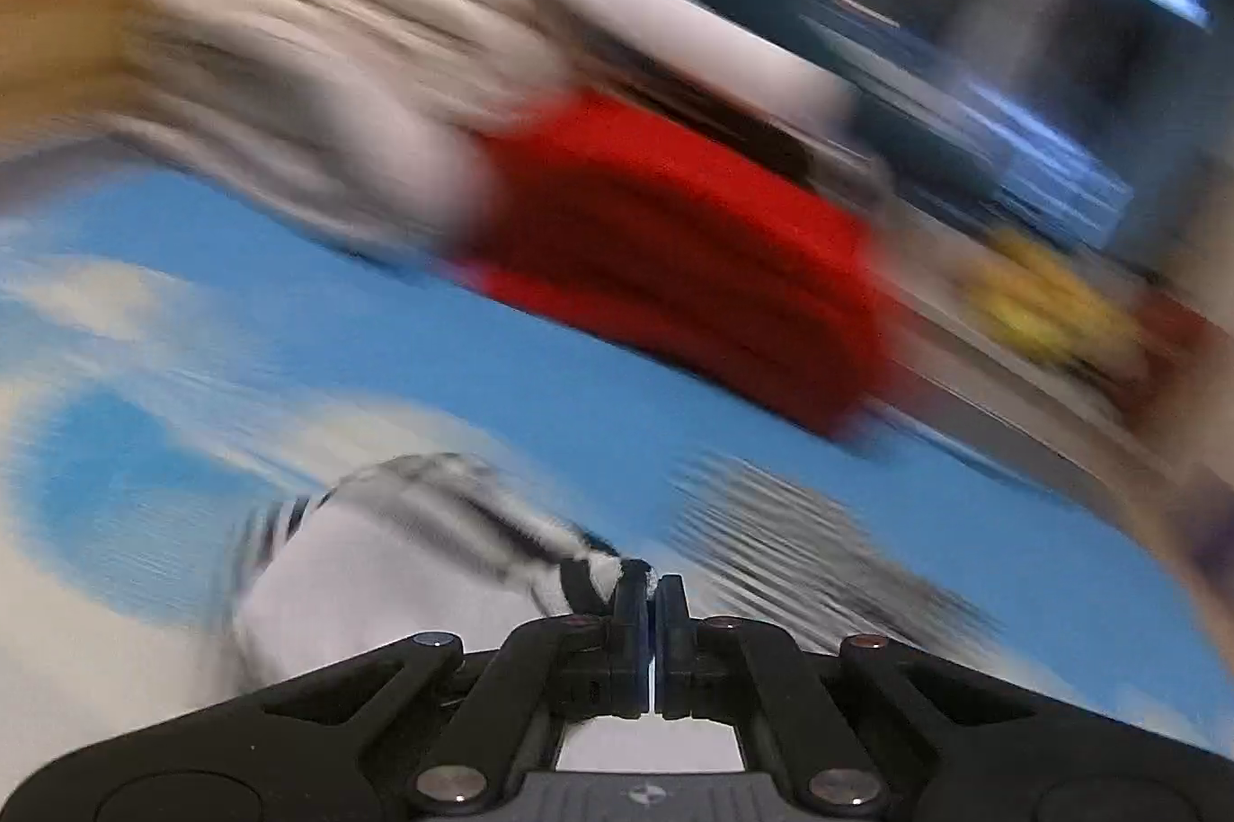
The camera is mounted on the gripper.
- For this image, determine the depth of the red cloth. I need it in centimeters. Roughly is fine. Say it as you would aloud.
- Sixty-nine centimetres
- Verify: width of the red cloth > 20 centimetres? Yes or no?
- Yes
